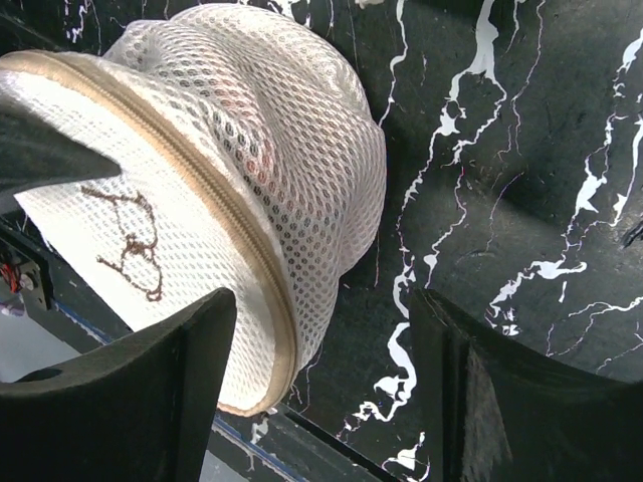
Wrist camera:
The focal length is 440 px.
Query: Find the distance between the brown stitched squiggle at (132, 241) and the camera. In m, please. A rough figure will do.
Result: 0.17
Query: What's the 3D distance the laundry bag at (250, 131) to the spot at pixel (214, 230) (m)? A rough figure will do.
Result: 0.03
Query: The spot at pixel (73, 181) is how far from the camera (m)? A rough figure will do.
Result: 0.15
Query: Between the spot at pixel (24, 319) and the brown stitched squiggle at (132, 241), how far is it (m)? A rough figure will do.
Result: 0.48
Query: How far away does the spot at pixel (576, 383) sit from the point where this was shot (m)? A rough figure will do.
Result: 0.06
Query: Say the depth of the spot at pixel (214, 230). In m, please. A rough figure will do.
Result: 0.13
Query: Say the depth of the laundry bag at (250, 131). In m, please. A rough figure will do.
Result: 0.13
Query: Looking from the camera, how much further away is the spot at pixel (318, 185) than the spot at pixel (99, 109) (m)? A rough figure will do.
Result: 0.03
